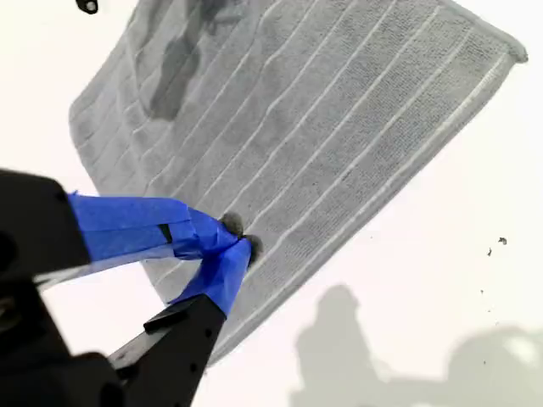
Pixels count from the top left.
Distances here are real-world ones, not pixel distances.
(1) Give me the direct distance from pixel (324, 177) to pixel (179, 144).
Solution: 127 mm
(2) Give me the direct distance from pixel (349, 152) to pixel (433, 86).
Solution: 57 mm
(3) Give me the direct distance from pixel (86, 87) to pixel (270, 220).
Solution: 255 mm
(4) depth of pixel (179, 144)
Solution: 301 mm
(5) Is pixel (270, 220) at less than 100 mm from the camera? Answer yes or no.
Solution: No
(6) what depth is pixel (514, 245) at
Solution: 188 mm
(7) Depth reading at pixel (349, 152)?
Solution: 230 mm
